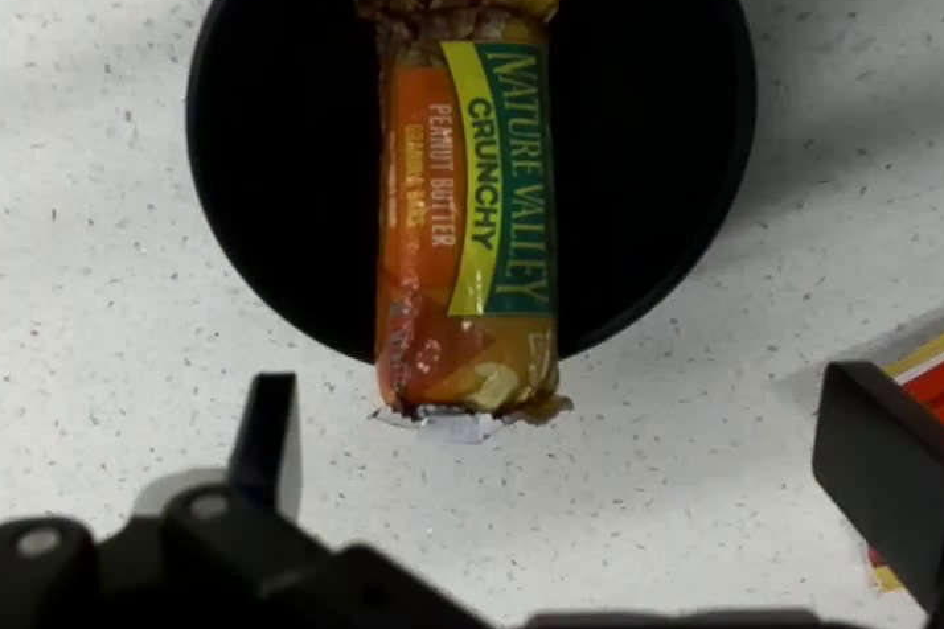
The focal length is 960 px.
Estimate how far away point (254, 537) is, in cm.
10.6
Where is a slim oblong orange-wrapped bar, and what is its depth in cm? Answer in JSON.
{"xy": [459, 1], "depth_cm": 23.2}
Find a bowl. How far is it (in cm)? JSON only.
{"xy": [653, 74], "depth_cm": 23.1}
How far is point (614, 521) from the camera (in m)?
0.345
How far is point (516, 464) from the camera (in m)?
0.332
